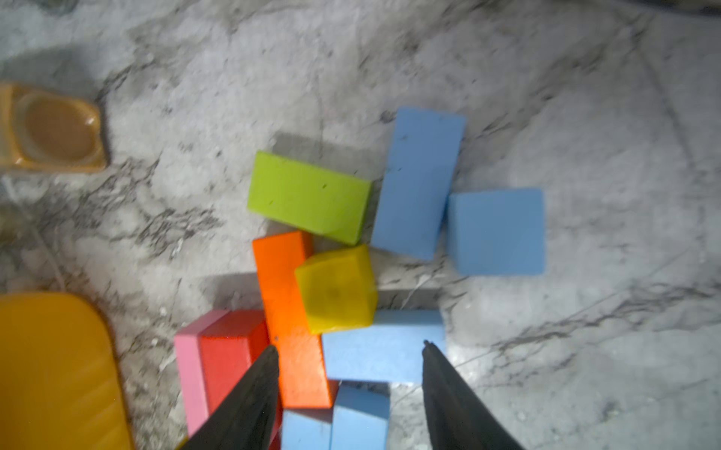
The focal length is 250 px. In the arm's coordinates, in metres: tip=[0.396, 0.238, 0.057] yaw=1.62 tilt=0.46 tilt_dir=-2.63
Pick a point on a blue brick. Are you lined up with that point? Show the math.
Blue brick: at (382, 351)
Spot straight below the gripper: (365, 325)
Error right in the image ≈ 0.008 m
Error up in the image ≈ -0.011 m
Image right, in the arm's axes = (cos(yaw), sin(yaw)) = (cos(1.62), sin(1.62)) = (-0.049, 0.999)
Image up, in the arm's axes = (-sin(yaw), cos(yaw)) = (-0.999, -0.049)
Move = error right × image right + error up × image up = 0.008 × (-0.049, 0.999) + (-0.011) × (-0.999, -0.049) = (0.011, 0.009) m
Target = tip + move = (0.396, 0.238) + (0.011, 0.009) = (0.407, 0.247) m
Distance to move = √(0.011² + 0.009²) = 0.014 m
Lined up (within 0.02 m)? 0.014 < 0.02, so yes
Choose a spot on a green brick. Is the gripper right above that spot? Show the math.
Green brick: at (308, 197)
Spot straight below the gripper: (365, 325)
Error right in the image ≈ -0.028 m
Error up in the image ≈ 0.058 m
Image right, in the arm's axes = (cos(yaw), sin(yaw)) = (cos(1.62), sin(1.62)) = (-0.049, 0.999)
Image up, in the arm's axes = (-sin(yaw), cos(yaw)) = (-0.999, -0.049)
Move = error right × image right + error up × image up = -0.028 × (-0.049, 0.999) + 0.058 × (-0.999, -0.049) = (-0.057, -0.031) m
Target = tip + move = (0.396, 0.238) + (-0.057, -0.031) = (0.339, 0.207) m
Distance to move = √((-0.057)² + (-0.031)²) = 0.065 m
Lined up (within 0.02 m)? 0.065 ≥ 0.02, so no
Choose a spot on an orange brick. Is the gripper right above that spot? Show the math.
Orange brick: at (290, 319)
Spot straight below the gripper: (365, 325)
Error right in the image ≈ -0.040 m
Error up in the image ≈ -0.001 m
Image right, in the arm's axes = (cos(yaw), sin(yaw)) = (cos(1.62), sin(1.62)) = (-0.049, 0.999)
Image up, in the arm's axes = (-sin(yaw), cos(yaw)) = (-0.999, -0.049)
Move = error right × image right + error up × image up = -0.040 × (-0.049, 0.999) + (-0.001) × (-0.999, -0.049) = (0.003, -0.040) m
Target = tip + move = (0.396, 0.238) + (0.003, -0.040) = (0.399, 0.198) m
Distance to move = √(0.003² + (-0.040)²) = 0.040 m
Lined up (within 0.02 m)? 0.040 ≥ 0.02, so no
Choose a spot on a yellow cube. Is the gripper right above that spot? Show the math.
Yellow cube: at (337, 287)
Spot straight below the gripper: (365, 325)
Error right in the image ≈ -0.010 m
Error up in the image ≈ 0.022 m
Image right, in the arm's axes = (cos(yaw), sin(yaw)) = (cos(1.62), sin(1.62)) = (-0.049, 0.999)
Image up, in the arm's axes = (-sin(yaw), cos(yaw)) = (-0.999, -0.049)
Move = error right × image right + error up × image up = -0.010 × (-0.049, 0.999) + 0.022 × (-0.999, -0.049) = (-0.021, -0.011) m
Target = tip + move = (0.396, 0.238) + (-0.021, -0.011) = (0.375, 0.227) m
Distance to move = √((-0.021)² + (-0.011)²) = 0.024 m
Lined up (within 0.02 m)? 0.024 ≥ 0.02, so no
